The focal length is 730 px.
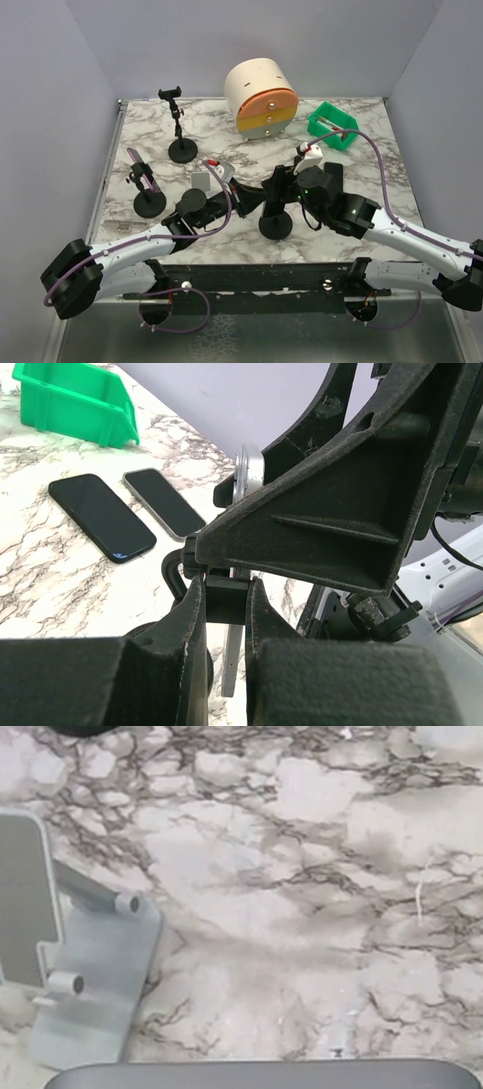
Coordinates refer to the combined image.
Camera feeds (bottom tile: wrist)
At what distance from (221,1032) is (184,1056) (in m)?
0.03

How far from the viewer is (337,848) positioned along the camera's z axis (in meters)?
0.43

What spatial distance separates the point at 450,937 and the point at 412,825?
71mm

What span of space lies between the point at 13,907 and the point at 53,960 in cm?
9.2

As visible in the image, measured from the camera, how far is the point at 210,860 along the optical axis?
1.498ft

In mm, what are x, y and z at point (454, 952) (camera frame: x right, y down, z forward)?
(112, 23, 376)

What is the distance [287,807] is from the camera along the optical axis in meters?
0.45

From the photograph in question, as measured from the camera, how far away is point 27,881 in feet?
1.21

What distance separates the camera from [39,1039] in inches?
17.67

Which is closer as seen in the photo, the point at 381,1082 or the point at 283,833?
the point at 381,1082

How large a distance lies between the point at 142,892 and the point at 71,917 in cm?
4.7

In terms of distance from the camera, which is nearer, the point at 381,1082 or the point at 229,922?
the point at 381,1082

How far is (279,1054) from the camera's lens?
392 millimetres

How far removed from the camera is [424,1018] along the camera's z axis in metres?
0.37

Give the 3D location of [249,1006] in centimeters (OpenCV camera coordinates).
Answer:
(0.5, 5.6, 40.9)

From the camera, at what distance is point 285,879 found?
1.416ft

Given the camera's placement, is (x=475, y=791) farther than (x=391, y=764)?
No
